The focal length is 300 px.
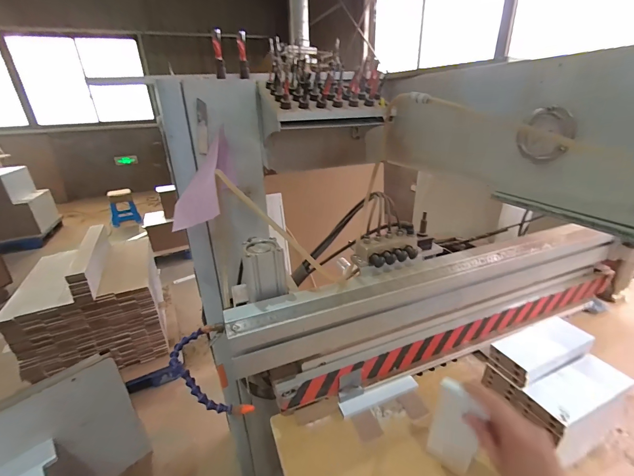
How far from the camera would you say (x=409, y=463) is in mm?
487

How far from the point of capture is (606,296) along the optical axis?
832 mm

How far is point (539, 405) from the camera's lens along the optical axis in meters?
0.412

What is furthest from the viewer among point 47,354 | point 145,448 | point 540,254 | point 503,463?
point 47,354

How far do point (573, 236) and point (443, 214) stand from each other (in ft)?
1.519

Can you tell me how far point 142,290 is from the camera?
162.9 centimetres

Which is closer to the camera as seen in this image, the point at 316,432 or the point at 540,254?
the point at 316,432

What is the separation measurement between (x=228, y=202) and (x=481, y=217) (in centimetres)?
83.8

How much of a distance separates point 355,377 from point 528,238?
49.3 cm

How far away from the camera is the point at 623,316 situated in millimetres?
780

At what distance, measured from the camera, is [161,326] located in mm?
1715

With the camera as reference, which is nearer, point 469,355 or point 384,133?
point 469,355

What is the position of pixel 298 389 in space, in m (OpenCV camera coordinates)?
(-0.032, 0.271, 0.534)

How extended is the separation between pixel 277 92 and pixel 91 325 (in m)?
1.634

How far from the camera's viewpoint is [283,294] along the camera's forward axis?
0.514 metres

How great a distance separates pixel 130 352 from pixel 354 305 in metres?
1.742

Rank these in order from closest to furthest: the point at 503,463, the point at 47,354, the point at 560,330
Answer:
the point at 503,463, the point at 560,330, the point at 47,354

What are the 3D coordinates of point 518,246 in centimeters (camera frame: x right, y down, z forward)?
(43.8, 1.9, 65.0)

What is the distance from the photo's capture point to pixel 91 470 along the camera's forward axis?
0.747 metres

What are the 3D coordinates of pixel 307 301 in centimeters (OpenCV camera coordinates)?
(-1.6, 10.4, 49.0)

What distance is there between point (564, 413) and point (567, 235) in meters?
0.451

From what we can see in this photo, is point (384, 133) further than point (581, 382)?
Yes

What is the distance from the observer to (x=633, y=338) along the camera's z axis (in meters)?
0.714
